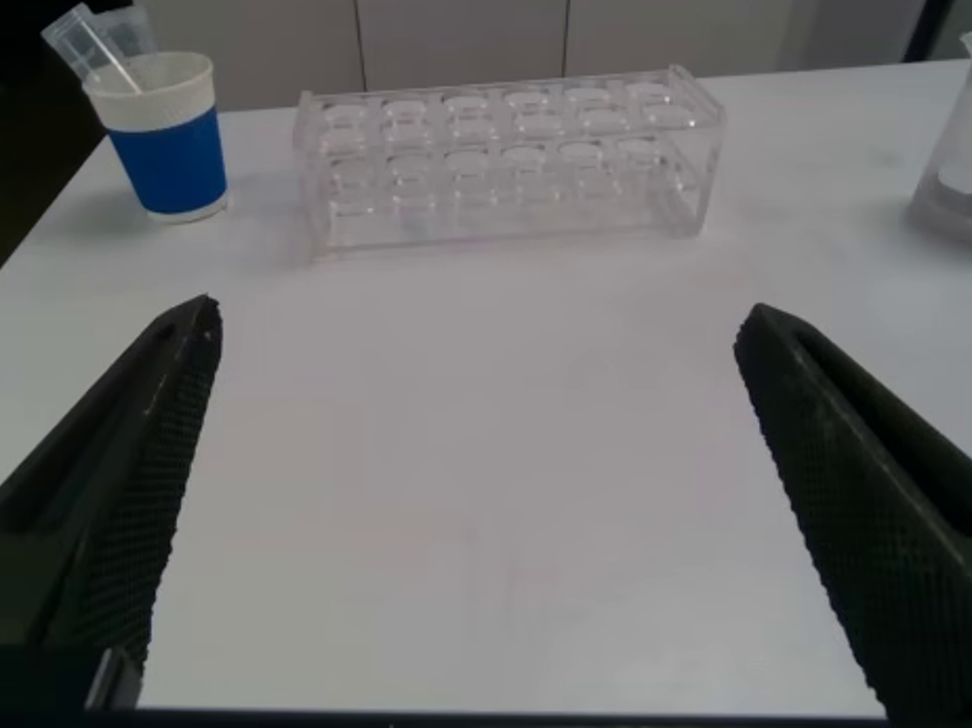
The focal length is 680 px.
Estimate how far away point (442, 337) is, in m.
0.351
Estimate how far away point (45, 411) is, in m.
0.329
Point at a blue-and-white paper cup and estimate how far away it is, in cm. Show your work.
Location: (158, 118)
Edge pixels: (145, 56), (166, 219)
Span in the image = √((166 − 145)² + (219 − 56)²) = 164 px
Real span ≈ 10.5 cm
Depth = focal length × real span ÷ span in the image = 680 × 10.5 ÷ 164 = 43.5 cm
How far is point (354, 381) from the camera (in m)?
0.330
